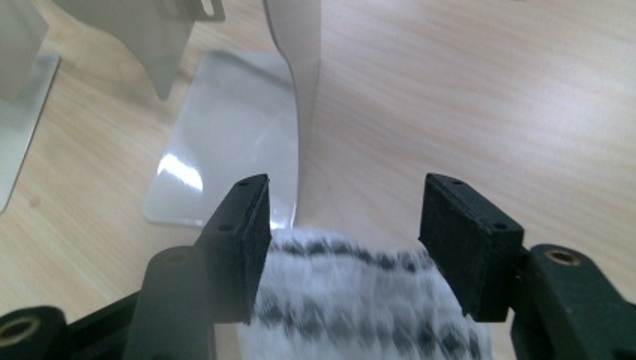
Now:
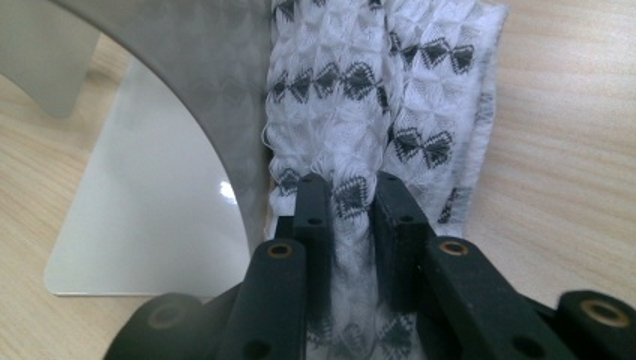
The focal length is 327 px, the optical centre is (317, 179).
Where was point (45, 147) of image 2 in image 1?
[133, 119]
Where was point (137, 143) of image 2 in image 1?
[206, 125]
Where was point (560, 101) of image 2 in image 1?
[498, 139]
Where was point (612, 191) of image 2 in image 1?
[519, 197]
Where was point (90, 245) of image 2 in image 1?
[173, 191]
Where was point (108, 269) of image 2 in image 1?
[187, 208]
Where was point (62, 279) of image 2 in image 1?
[152, 212]
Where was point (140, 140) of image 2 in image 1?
[208, 123]
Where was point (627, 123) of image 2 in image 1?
[535, 158]
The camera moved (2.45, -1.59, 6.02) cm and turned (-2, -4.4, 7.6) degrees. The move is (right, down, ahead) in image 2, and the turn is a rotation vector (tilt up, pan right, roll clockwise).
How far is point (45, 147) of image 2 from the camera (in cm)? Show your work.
In image 1: (133, 119)
Lens distortion: small
With the camera's turn undone = (133, 119) rotated by (2, 4.4, -7.6) degrees = (157, 132)
Shift in x = 157 − 45 = 112 px
Pixels from centre = 157 − 317 = -160 px
Depth = (focal length × move right − pixels from centre × move ahead) / shift = (327 × 2.45 − (-160) × 6.02) / 112 = (801.15 − (-963.2)) / 112 = 1764.35 / 112 = 15.8 cm
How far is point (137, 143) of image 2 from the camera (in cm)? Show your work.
In image 1: (206, 125)
Lens distortion: small
With the camera's turn undone = (206, 125) rotated by (2, 4.4, -7.6) degrees = (226, 128)
Shift in x = 226 − 137 = 89 px
Pixels from centre = 226 − 317 = -91 px
Depth = (focal length × move right − pixels from centre × move ahead) / shift = (327 × 2.45 − (-91) × 6.02) / 89 = (801.15 − (-547.82)) / 89 = 1348.97 / 89 = 15.2 cm
